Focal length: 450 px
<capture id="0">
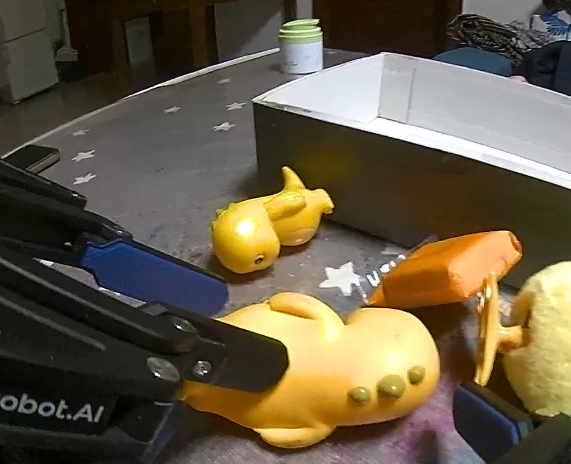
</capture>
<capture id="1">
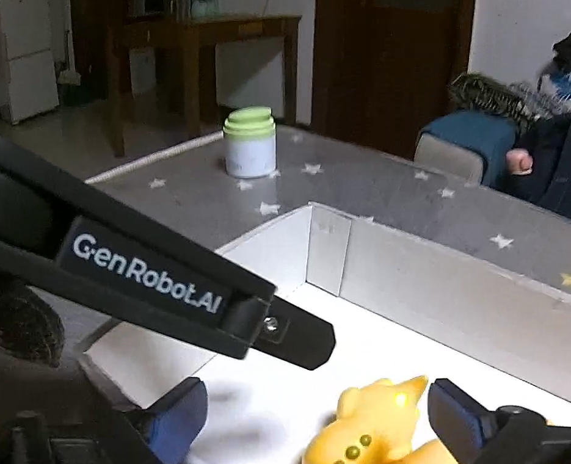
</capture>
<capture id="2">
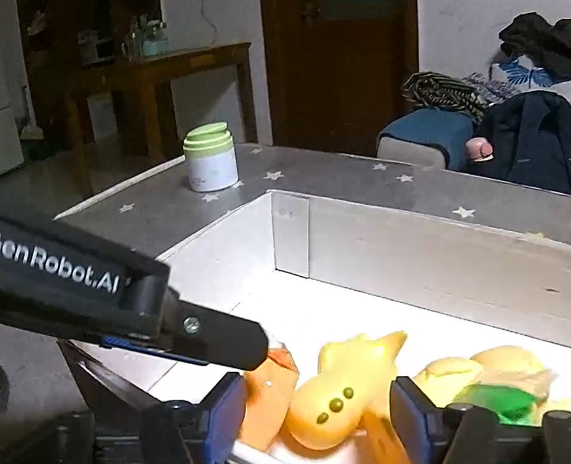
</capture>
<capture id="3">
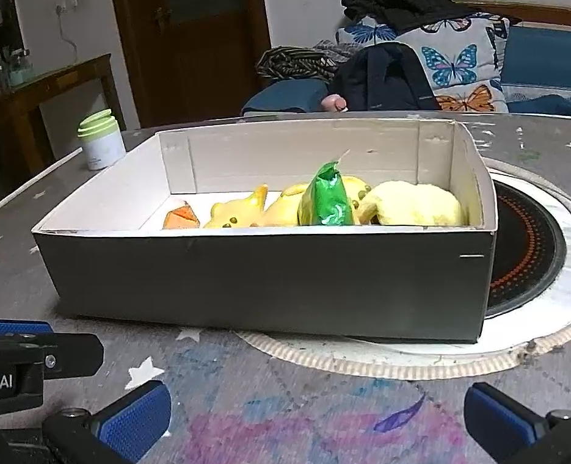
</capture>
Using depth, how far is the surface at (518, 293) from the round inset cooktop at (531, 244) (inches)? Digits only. 2.6
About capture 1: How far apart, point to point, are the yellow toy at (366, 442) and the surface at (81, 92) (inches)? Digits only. 176.7
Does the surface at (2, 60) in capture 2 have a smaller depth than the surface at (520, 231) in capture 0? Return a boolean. false
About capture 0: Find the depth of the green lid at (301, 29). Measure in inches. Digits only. 23.6
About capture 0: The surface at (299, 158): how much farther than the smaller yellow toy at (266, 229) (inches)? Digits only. 1.5
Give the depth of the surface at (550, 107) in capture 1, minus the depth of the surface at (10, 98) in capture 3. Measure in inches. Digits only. -20.5
